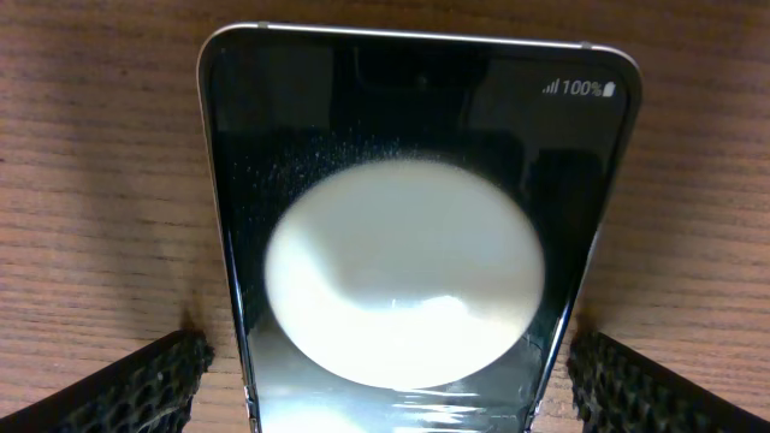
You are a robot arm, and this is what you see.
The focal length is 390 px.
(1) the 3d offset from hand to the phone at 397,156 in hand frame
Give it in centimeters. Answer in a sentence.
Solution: Your fingertips get to the phone at 397,156 if you move the hand 0.3 centimeters right, 5.2 centimeters up and 0.5 centimeters back.
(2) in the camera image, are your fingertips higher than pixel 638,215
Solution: No.
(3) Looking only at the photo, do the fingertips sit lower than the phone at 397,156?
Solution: Yes.
